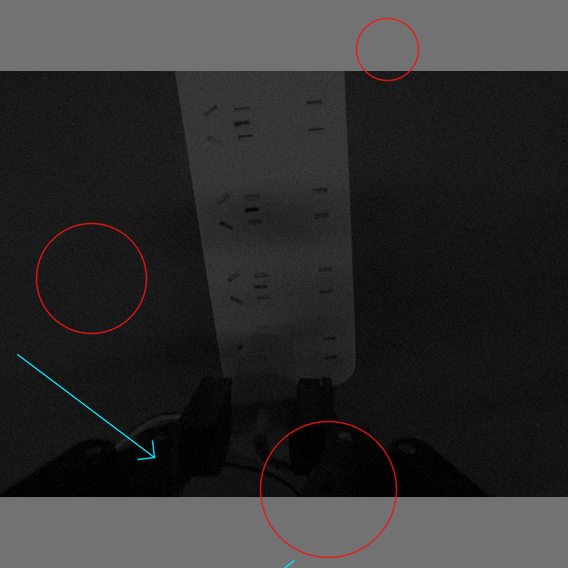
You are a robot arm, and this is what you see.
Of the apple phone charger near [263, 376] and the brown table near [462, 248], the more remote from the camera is the brown table.
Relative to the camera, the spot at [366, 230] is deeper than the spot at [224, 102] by 4.0cm.
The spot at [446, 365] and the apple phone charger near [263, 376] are 15.6cm apart.
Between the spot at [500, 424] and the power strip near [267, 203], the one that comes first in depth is the power strip near [267, 203].
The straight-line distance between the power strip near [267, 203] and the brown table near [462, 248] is 12.5cm.
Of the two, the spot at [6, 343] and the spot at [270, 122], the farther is the spot at [6, 343].
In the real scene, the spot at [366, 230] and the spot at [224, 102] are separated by 10.4cm, point to point.
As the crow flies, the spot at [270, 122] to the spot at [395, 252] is 10.4cm.
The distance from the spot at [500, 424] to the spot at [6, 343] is 34.6cm.
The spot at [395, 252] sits 21.0cm from the camera.
